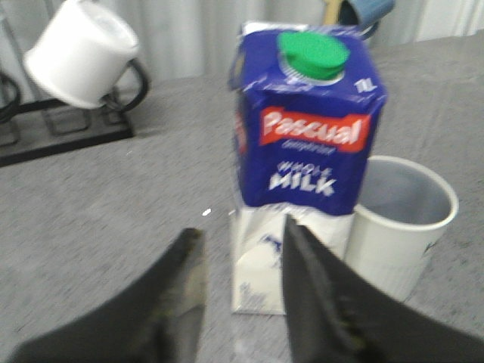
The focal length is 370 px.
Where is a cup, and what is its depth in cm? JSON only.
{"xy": [86, 47], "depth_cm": 37.5}
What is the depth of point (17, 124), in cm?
46.6
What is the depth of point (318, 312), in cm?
7.3
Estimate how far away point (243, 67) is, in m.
0.190
